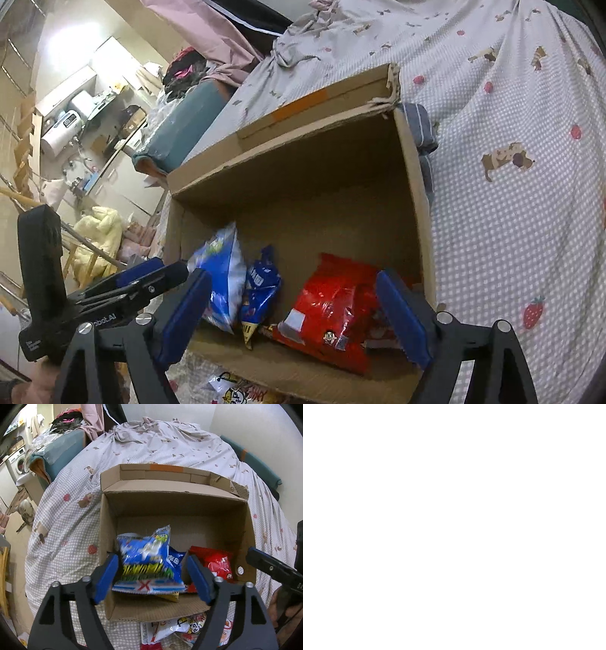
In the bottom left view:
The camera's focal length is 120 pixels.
[request] please estimate depth for the checked bedspread at pixel (62,536)
[reply] roughly 9.4 inches
[request] Please report the distance between the lens and the cardboard box at pixel (251,536).
[reply] roughly 7.0 inches
[request] Report the depth difference of the spot at pixel (114,538) with respect to the spot at pixel (144,586).
[reply] roughly 2.5 inches
[request] Tell me which of the spot at pixel (147,609) and the spot at pixel (207,489) is more distant from the lens.
[reply] the spot at pixel (207,489)
[request] Give the 3D distance separating the blue snack bag at pixel (149,560) and the checked bedspread at pixel (62,536).
[reply] roughly 9.8 inches
